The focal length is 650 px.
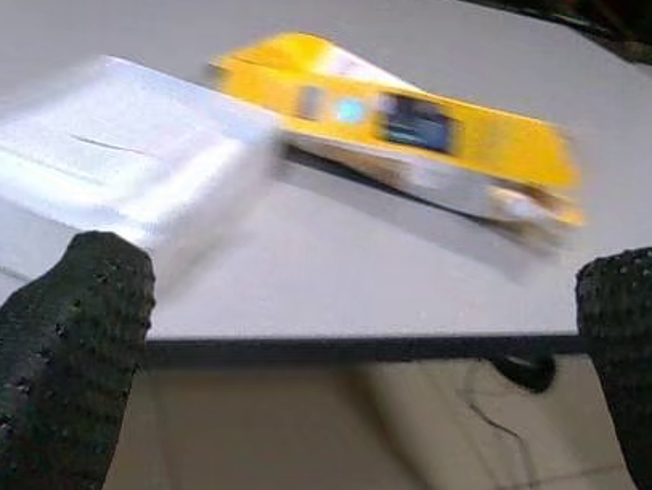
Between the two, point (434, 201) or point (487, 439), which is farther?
point (487, 439)

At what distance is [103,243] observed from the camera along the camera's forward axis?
0.091m

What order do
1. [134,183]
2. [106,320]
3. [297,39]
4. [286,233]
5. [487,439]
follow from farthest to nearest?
[487,439]
[297,39]
[286,233]
[134,183]
[106,320]

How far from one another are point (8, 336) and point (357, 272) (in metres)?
0.231

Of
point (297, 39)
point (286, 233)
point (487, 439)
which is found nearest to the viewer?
point (286, 233)

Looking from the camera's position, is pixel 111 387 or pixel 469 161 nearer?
pixel 111 387

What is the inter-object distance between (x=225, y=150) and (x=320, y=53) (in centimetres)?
14.6

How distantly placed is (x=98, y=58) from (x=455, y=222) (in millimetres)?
246

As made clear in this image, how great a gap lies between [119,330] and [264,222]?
0.723ft

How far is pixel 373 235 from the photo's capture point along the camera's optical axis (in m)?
0.323

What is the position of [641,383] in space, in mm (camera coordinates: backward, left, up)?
(-86, -42, -18)

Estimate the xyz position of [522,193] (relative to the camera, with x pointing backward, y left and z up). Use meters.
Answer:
(-0.327, -0.100, 0.026)

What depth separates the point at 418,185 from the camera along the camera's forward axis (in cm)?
34.7

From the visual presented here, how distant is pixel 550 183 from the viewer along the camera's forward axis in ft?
1.039

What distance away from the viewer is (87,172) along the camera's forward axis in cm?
24.5

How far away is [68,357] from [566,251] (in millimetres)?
335

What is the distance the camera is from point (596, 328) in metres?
0.097

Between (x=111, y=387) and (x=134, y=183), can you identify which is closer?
(x=111, y=387)

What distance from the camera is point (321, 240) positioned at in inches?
12.08

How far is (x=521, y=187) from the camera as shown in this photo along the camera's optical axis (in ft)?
1.066

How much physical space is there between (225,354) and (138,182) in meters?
0.074

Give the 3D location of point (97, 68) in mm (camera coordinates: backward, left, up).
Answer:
(-321, 115, 89)

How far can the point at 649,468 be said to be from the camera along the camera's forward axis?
0.084m
